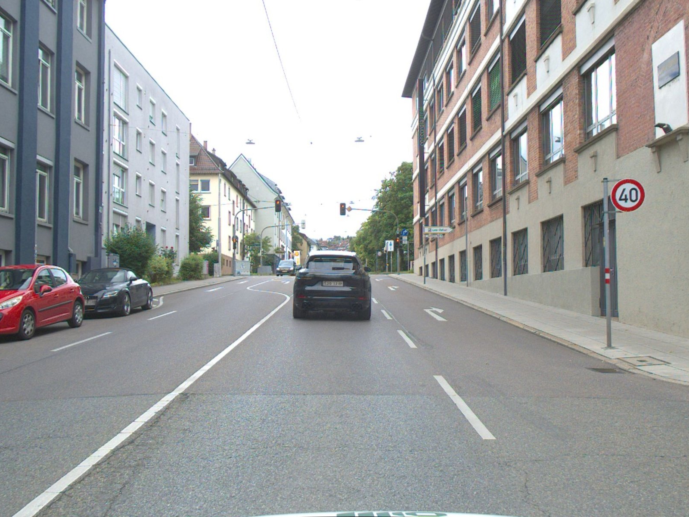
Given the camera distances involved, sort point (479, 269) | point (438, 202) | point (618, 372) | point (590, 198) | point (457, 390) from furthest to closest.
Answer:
1. point (438, 202)
2. point (479, 269)
3. point (590, 198)
4. point (618, 372)
5. point (457, 390)

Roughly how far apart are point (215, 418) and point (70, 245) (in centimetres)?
2178

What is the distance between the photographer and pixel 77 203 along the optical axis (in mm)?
28231

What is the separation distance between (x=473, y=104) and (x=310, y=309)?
70.1ft

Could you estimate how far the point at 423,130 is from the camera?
179ft

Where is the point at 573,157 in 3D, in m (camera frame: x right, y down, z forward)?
(6.54, -2.76, 19.77)

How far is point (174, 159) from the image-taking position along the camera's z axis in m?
54.3

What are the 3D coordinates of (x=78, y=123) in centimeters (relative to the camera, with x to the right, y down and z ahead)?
(-1053, -508, 2764)

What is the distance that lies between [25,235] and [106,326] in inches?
291

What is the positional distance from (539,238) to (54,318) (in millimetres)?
15100

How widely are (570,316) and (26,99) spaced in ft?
59.3

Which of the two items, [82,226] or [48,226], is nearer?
[48,226]

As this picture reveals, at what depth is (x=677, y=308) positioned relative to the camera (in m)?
13.6

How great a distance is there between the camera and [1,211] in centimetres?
2179

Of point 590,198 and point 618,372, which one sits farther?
point 590,198

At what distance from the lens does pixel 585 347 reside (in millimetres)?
12801

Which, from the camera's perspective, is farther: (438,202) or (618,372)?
(438,202)

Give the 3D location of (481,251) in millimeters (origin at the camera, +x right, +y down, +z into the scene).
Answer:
(6544, -295, 33037)

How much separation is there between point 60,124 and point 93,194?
14.1 ft

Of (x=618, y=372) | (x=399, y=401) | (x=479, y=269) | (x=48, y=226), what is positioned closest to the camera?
(x=399, y=401)

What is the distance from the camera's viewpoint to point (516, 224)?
26.1 meters

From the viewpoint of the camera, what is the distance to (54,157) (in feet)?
83.1

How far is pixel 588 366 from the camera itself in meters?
10.8
